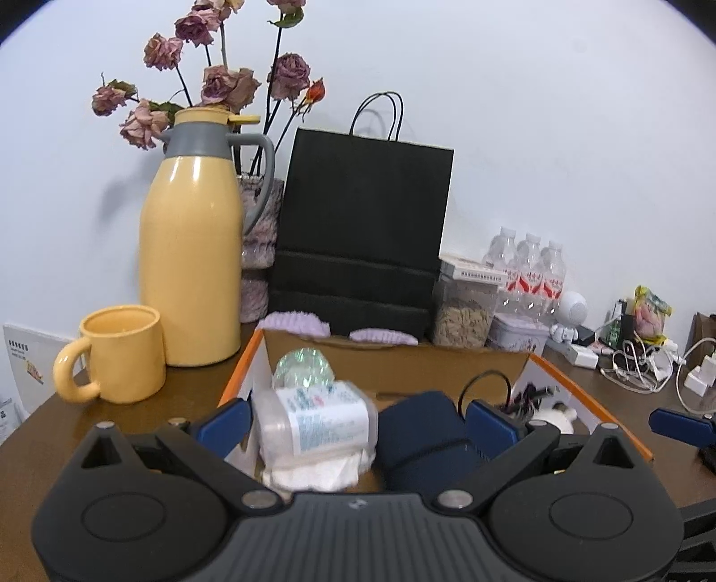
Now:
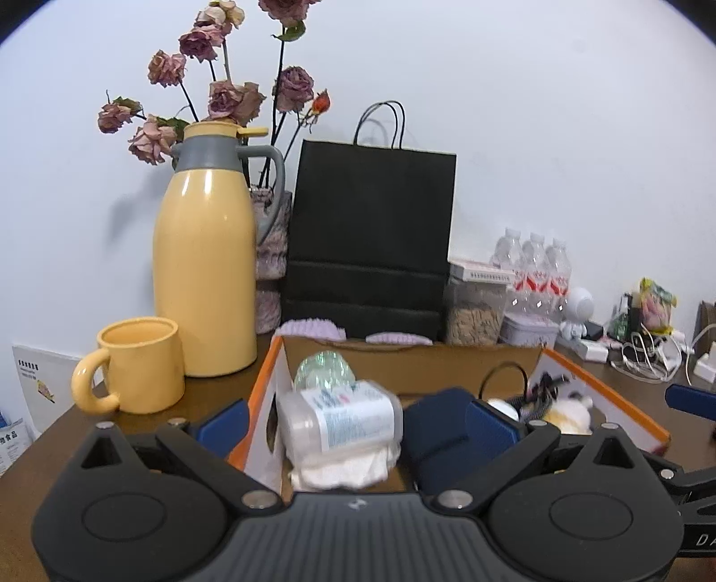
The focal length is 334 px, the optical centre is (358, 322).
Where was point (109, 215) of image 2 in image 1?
[101, 198]
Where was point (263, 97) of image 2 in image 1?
[257, 84]
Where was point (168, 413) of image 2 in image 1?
[148, 403]
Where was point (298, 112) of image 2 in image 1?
[292, 100]
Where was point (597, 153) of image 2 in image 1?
[599, 156]
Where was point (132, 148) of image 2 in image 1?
[123, 132]
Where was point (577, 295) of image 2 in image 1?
[571, 299]
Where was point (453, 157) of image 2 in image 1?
[450, 152]
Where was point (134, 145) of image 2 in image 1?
[126, 130]
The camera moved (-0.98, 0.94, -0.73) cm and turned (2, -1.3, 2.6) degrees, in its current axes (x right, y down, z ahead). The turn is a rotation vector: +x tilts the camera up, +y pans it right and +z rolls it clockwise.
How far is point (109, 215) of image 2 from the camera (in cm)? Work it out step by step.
Match in image 1: (101, 198)
Lens distortion: too large to triangulate
Estimated depth ≈ 55.3 cm
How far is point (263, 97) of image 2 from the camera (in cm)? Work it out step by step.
Match in image 1: (257, 84)
Lens distortion: too large to triangulate
Estimated depth ≈ 37.3 cm
